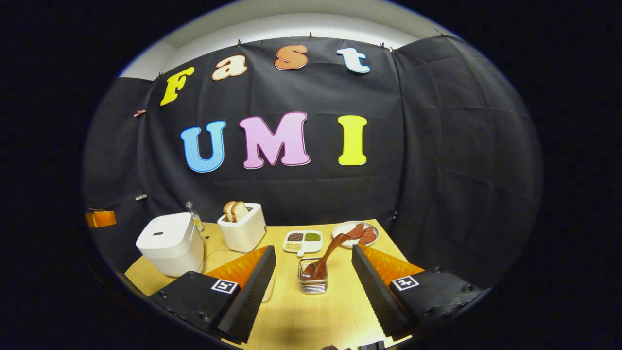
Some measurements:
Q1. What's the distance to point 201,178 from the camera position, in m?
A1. 0.741 meters

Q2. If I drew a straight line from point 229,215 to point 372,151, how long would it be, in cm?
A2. 80.5 centimeters

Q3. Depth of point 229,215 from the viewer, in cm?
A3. 52.8 centimeters

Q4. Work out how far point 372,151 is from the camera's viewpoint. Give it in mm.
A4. 835 millimeters

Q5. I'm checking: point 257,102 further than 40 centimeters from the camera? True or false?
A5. true

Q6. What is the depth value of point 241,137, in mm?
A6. 747 millimeters

